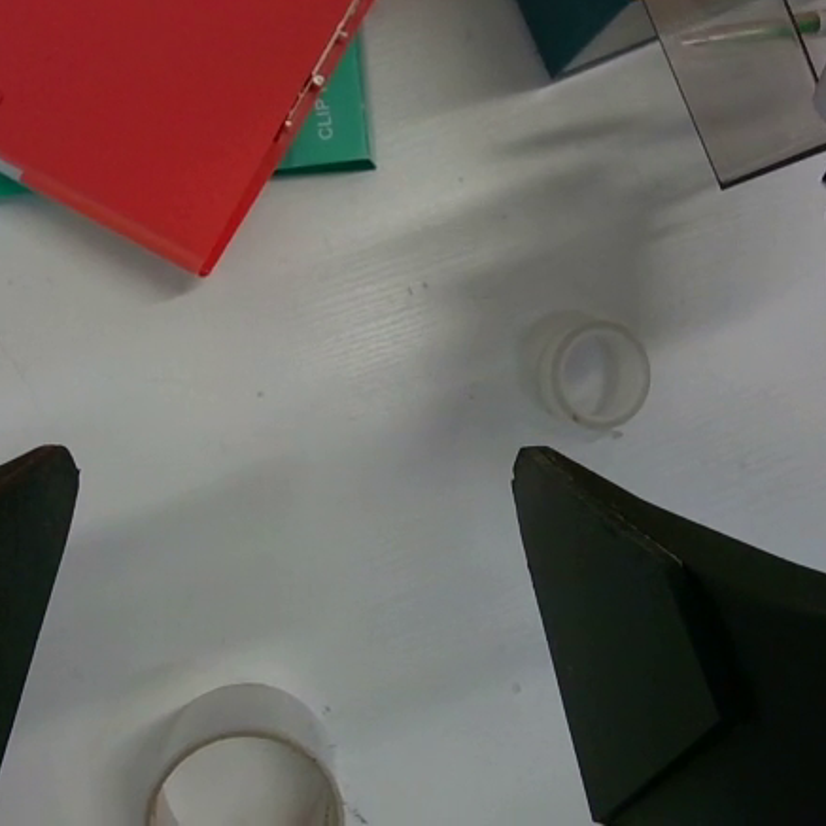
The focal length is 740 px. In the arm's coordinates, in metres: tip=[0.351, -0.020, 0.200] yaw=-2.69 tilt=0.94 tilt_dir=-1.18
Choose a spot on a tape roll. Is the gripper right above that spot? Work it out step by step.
Tape roll: at (242, 722)
Where the gripper would land: (273, 438)
Error right in the picture ≈ -0.014 m
Error up in the picture ≈ -0.118 m
Picture right, in the arm's axes = (cos(yaw), sin(yaw)) = (cos(-2.69), sin(-2.69)) = (-0.900, -0.436)
Picture up, in the arm's axes = (-sin(yaw), cos(yaw)) = (0.436, -0.900)
Move = error right × picture right + error up × picture up = -0.014 × (-0.900, -0.436) + (-0.118) × (0.436, -0.900) = (-0.039, 0.112) m
Target = tip + move = (0.351, -0.020) + (-0.039, 0.112) = (0.312, 0.092) m
Length of the move = √((-0.039)² + 0.112²) = 0.119 m
Lined up (within 0.02 m)? 0.119 ≥ 0.02, so no
